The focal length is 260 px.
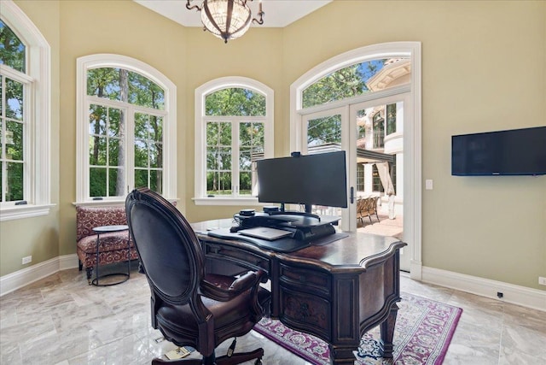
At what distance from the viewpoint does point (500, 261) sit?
2.69 m

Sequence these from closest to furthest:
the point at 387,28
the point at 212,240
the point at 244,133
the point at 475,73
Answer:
the point at 212,240 → the point at 475,73 → the point at 387,28 → the point at 244,133

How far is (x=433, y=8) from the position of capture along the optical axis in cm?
308

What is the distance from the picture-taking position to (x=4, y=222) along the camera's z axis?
2.85 meters

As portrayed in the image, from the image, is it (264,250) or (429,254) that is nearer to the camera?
(264,250)

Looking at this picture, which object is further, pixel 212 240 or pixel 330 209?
pixel 330 209

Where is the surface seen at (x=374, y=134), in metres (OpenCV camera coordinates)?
(1.41, -0.67, 3.69)

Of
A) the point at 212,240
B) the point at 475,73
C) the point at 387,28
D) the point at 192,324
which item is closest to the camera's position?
the point at 192,324

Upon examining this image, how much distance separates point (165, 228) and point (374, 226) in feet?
11.0

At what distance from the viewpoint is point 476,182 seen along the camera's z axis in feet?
9.24

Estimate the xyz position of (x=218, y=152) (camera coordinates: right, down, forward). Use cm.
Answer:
(-99, -54, 482)

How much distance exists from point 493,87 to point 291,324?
121 inches

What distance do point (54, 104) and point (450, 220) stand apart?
16.7 ft

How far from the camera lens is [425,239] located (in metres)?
3.15

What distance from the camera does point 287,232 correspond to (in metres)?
1.62

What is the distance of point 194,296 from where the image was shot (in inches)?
46.6

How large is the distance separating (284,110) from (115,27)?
285 centimetres

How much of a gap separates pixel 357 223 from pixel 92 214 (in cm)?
370

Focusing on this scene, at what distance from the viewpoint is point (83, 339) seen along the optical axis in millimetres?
1995

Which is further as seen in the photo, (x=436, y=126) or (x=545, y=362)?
(x=436, y=126)

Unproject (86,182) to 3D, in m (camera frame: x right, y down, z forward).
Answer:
(-2.66, 0.00, 3.77)

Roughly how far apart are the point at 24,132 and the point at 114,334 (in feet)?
9.22

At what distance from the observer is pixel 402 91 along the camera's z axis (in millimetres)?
3365
